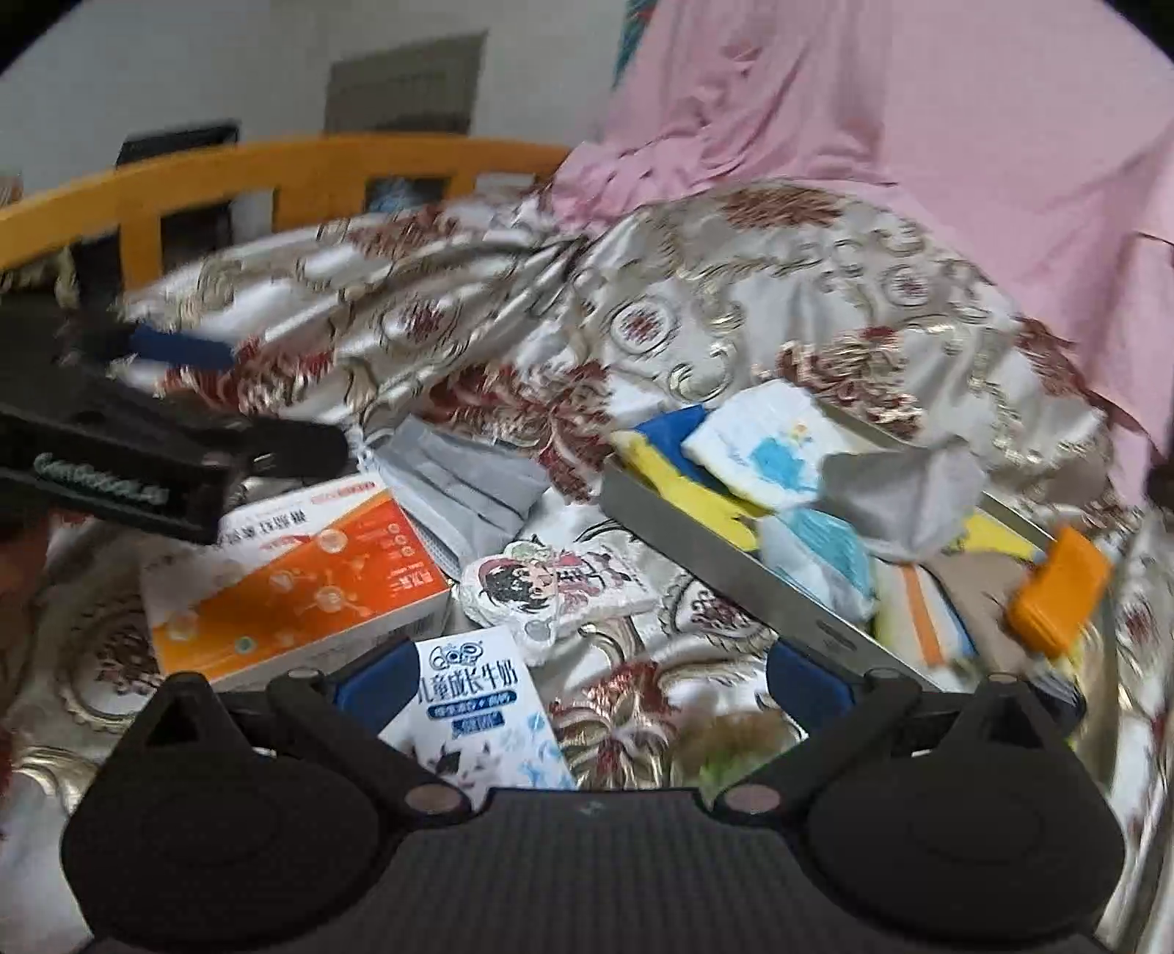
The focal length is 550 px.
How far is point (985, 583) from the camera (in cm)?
24.3
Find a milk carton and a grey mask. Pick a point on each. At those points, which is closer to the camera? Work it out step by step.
Milk carton: at (481, 716), depth ~ 19.3 cm
Grey mask: at (459, 478), depth ~ 27.5 cm
Depths: 19.3 < 27.5
Answer: milk carton
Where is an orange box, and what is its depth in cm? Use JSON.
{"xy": [294, 580], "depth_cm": 19.1}
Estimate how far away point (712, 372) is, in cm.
47.2
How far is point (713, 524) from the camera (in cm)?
33.8
